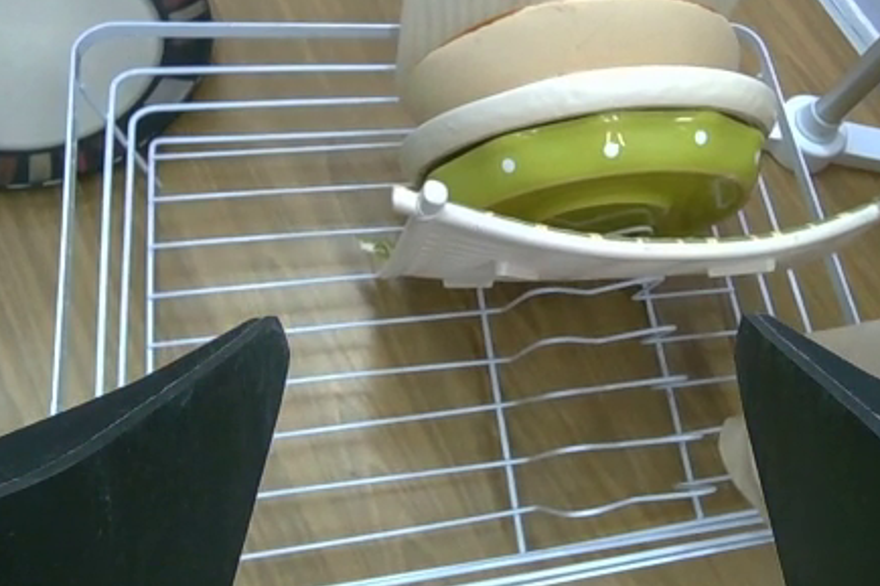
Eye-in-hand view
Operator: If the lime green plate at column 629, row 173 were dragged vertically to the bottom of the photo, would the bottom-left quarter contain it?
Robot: no
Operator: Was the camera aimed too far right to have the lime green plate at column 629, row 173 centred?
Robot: no
